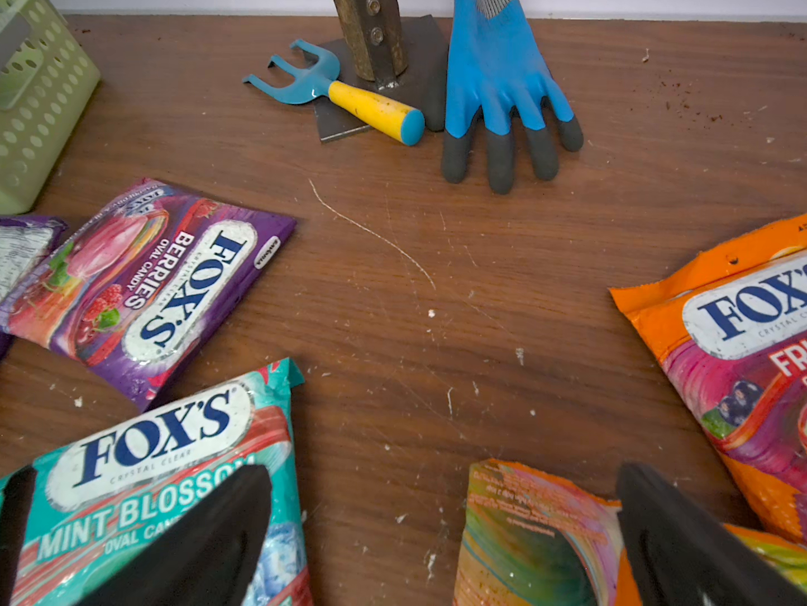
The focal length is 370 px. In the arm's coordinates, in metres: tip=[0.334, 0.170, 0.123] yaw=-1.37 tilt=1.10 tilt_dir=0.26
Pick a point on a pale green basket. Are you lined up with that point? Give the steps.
Pale green basket: at (3, 134)
Where the gripper would land, going straight down: (453, 524)
Offset right in the image ≈ -0.365 m
Offset up in the image ≈ 0.250 m
Image right, in the arm's axes = (cos(yaw), sin(yaw)) = (cos(-1.37), sin(-1.37)) = (0.199, -0.980)
Image up, in the arm's axes = (-sin(yaw), cos(yaw)) = (0.980, 0.199)
Move = offset right × image right + offset up × image up = -0.365 × (0.199, -0.980) + 0.250 × (0.980, 0.199) = (0.172, 0.407) m
New position = tip + move = (0.334, 0.170) + (0.172, 0.407) = (0.506, 0.577) m
Length of the move = √(0.172² + 0.407²) = 0.442 m
Lined up (within 0.02 m)? 0.442 ≥ 0.02, so no
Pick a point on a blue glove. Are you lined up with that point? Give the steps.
Blue glove: at (497, 71)
Where the gripper would land, going straight down: (453, 524)
Offset right in the image ≈ 0.048 m
Offset up in the image ≈ 0.301 m
Image right, in the arm's axes = (cos(yaw), sin(yaw)) = (cos(-1.37), sin(-1.37)) = (0.199, -0.980)
Image up, in the arm's axes = (-sin(yaw), cos(yaw)) = (0.980, 0.199)
Move = offset right × image right + offset up × image up = 0.048 × (0.199, -0.980) + 0.301 × (0.980, 0.199) = (0.305, 0.013) m
New position = tip + move = (0.334, 0.170) + (0.305, 0.013) = (0.639, 0.183) m
Length of the move = √(0.305² + 0.013²) = 0.305 m
Lined up (within 0.02 m)? 0.305 ≥ 0.02, so no
